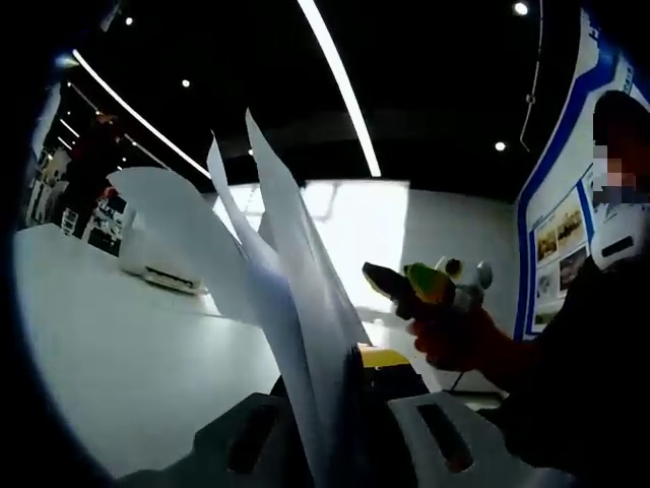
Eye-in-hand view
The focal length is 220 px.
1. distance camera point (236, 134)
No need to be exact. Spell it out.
Nine feet.
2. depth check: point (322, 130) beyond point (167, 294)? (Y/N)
Y.
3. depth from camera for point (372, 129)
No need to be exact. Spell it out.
Eight feet.
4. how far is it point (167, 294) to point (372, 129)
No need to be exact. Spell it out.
Nine feet.
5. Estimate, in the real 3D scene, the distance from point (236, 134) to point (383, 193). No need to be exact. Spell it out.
Eight feet.
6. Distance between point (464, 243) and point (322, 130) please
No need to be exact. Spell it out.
Eight feet.
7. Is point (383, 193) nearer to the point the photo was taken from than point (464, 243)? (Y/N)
N.
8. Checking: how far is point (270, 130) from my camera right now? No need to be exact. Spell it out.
Nine feet.
